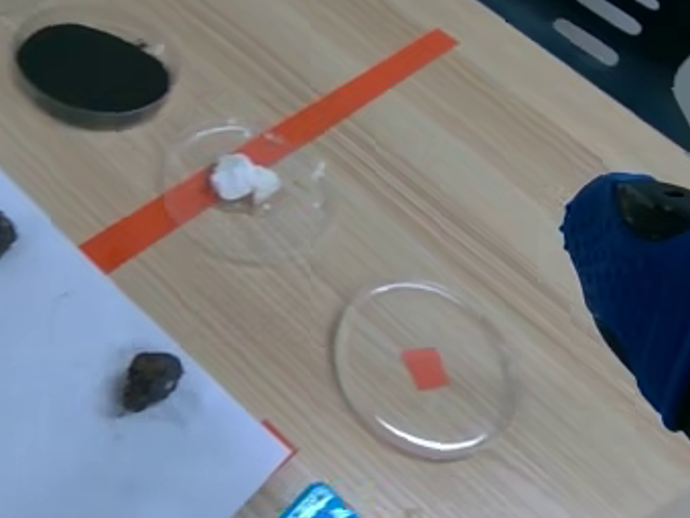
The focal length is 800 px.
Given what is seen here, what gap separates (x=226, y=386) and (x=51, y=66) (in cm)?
20.0

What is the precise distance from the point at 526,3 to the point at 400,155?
0.799 metres

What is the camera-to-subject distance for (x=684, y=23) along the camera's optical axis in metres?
1.066

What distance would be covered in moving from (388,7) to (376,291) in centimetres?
25.0

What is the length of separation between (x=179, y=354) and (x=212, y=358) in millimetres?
15

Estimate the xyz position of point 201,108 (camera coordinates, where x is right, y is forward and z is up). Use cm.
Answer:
(-8.0, 43.9, 8.4)

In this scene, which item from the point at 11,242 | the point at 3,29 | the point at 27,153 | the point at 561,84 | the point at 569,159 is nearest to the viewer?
the point at 11,242

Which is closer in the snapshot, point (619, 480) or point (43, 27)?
point (619, 480)

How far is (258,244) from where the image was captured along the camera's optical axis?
0.398 meters

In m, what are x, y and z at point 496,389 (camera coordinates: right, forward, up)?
(0.073, 0.393, -0.062)

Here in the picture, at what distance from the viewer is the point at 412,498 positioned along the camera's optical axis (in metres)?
0.346

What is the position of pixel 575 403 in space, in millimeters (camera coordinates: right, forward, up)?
(113, 404, -70)

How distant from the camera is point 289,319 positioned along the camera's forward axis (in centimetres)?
37.9

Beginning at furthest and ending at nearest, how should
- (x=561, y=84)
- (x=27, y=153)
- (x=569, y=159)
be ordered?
(x=561, y=84)
(x=569, y=159)
(x=27, y=153)

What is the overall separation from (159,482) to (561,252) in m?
0.262

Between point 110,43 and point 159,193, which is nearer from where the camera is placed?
point 159,193

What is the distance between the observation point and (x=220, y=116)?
0.440 meters

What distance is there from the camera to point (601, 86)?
112.3 cm

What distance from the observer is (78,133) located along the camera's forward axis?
401mm

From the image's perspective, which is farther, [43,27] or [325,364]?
[43,27]

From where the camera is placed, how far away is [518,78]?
0.554 meters

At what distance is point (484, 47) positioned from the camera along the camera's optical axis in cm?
56.5

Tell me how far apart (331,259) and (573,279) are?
0.471ft
